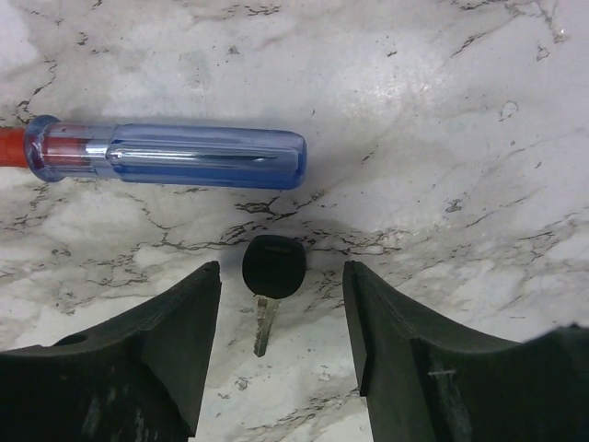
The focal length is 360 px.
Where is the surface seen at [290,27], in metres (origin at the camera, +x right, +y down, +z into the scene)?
(-0.002, -0.069, 0.126)

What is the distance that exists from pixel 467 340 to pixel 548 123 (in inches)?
4.37

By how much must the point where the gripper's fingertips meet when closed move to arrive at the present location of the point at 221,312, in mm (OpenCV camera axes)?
(-29, 21, 17)

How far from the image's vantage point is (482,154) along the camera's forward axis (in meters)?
0.141

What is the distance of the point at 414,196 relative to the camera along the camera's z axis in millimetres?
147

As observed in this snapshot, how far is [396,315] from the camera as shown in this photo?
0.289ft

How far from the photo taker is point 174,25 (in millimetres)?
126

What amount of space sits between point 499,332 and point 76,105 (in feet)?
0.676

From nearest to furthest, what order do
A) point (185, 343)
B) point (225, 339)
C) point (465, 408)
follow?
point (465, 408) → point (185, 343) → point (225, 339)

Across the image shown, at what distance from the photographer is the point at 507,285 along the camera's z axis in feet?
0.526

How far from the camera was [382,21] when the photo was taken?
0.126 m

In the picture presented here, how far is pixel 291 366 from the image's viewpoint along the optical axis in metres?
0.176

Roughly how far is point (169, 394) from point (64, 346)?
33 millimetres

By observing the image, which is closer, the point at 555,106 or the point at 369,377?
the point at 369,377

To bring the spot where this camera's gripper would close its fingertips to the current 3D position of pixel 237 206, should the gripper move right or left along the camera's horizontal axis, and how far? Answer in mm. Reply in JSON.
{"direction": "left", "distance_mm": 19}

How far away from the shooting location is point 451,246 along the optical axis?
0.154m

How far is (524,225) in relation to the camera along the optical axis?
15.1 centimetres

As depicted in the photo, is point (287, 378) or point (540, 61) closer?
point (540, 61)

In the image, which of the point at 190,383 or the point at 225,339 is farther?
the point at 225,339

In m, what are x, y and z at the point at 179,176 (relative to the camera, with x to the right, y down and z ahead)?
(-0.041, -0.016, 0.125)

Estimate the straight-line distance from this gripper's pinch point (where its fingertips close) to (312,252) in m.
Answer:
0.015

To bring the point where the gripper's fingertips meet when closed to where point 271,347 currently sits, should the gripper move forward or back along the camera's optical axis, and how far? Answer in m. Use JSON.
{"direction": "forward", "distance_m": 0.023}

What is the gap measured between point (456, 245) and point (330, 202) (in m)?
0.058

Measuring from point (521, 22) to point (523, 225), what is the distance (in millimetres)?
77

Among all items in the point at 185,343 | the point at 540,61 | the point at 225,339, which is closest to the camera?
the point at 185,343

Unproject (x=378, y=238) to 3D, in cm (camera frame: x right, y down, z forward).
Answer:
(3.4, 0.6, 15.3)

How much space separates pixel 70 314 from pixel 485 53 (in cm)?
20.6
